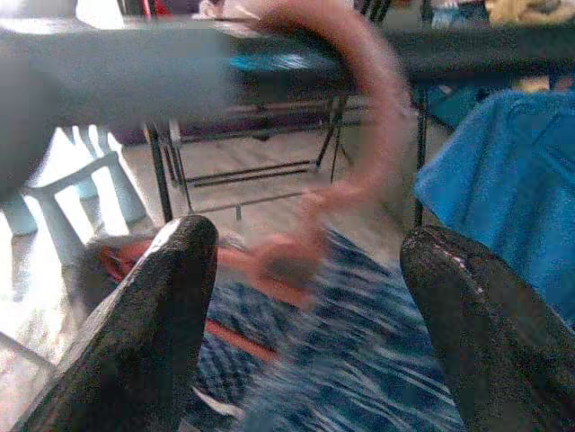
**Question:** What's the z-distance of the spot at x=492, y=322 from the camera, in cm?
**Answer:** about 6.2 centimetres

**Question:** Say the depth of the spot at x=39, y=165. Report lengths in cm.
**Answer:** about 7.3 centimetres

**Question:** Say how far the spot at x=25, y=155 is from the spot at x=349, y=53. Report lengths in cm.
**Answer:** about 6.9 centimetres

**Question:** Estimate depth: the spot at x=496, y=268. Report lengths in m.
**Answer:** about 0.070 metres

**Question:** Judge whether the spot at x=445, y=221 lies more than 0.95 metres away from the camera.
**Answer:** no

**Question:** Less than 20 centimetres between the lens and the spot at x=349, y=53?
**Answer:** yes

